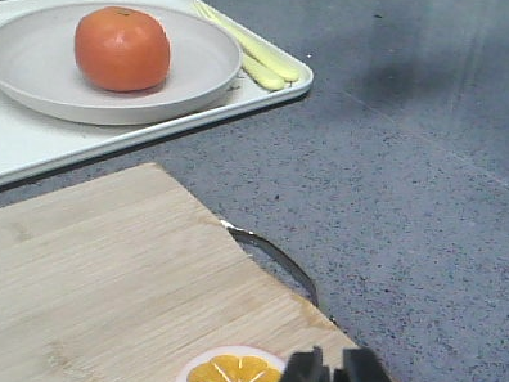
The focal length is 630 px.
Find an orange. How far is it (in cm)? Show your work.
Pixel: (120, 43)
Endpoints: (75, 48), (170, 48)
Apparent size = 170 − 75 = 95 px
Physical size ≈ 7.0 cm
Distance = focal length × physical size / apparent size = 630 × 7.0 / 95 = 46.4 cm
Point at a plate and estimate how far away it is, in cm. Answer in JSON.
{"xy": [28, 52], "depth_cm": 54.3}
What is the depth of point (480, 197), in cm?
46.4
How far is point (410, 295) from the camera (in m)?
0.375
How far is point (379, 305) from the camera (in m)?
0.366
